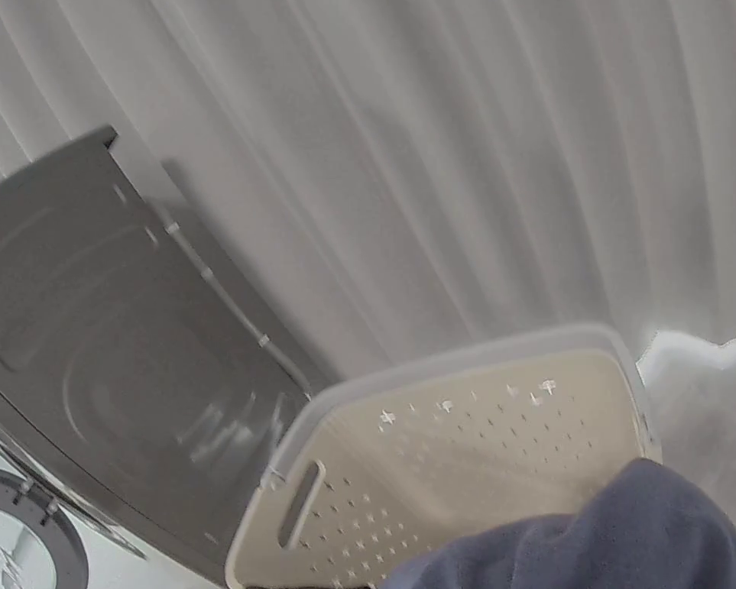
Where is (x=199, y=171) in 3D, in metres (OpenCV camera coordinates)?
(-0.327, -0.244, 0.783)

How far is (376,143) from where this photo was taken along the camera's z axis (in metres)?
0.70

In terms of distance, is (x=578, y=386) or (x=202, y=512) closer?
(x=578, y=386)

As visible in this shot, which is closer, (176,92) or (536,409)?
(536,409)

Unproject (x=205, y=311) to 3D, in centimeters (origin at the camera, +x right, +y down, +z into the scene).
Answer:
(-27.7, 2.0, 68.4)

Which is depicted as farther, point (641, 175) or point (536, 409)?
point (641, 175)

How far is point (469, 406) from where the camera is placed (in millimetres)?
408

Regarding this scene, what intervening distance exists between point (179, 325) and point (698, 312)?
879mm

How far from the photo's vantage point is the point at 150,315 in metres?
0.61

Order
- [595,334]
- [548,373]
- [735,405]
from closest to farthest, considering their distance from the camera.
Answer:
[595,334] → [548,373] → [735,405]

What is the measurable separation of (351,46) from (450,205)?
0.924ft

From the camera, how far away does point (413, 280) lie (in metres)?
0.79

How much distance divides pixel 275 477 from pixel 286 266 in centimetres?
51.8

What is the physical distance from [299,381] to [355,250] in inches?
10.88

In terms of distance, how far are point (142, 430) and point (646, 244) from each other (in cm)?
80.8

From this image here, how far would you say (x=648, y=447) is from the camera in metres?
0.18

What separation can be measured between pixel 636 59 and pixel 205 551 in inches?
36.67

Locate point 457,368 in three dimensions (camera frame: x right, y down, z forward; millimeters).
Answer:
(89, 74, 391)

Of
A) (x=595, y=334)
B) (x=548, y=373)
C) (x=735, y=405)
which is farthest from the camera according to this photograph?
(x=735, y=405)

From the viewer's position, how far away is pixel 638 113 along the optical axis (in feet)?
1.54

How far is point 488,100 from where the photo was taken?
0.56m

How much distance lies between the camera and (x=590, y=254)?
552 millimetres

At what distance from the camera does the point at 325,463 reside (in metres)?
0.46
